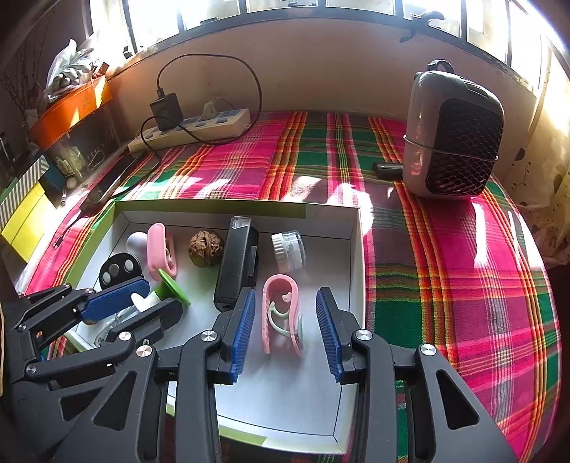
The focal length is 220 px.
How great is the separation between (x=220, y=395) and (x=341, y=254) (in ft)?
0.425

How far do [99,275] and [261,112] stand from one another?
39.1cm

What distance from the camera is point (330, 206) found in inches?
5.76

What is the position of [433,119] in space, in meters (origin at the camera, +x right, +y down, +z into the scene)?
(0.123, -0.098, 0.128)

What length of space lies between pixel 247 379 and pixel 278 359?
0.023 metres

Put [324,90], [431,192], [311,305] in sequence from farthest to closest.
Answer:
[324,90]
[431,192]
[311,305]

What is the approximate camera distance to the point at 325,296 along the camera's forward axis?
106 millimetres

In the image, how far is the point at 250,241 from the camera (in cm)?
14.6

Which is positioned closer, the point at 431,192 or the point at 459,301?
the point at 459,301

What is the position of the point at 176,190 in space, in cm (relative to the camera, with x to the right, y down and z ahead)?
(-12.6, -5.7, 23.3)

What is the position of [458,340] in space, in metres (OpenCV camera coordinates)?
(0.125, 0.073, 0.107)

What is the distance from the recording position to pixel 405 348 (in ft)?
0.233

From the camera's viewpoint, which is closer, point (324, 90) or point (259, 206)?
point (259, 206)

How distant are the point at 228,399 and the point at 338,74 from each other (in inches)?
18.08

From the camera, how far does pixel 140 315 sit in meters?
0.098

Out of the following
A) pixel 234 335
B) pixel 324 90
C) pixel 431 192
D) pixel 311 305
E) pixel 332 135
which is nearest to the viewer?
pixel 234 335

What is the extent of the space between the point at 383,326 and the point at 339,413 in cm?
6.3

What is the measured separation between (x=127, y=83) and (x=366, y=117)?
557 mm

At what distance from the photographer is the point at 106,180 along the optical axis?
0.925ft

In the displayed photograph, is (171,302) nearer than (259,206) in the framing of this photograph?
Yes

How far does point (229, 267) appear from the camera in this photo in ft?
0.430

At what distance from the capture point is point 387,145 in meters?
0.270

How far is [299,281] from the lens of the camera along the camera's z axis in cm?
15.1
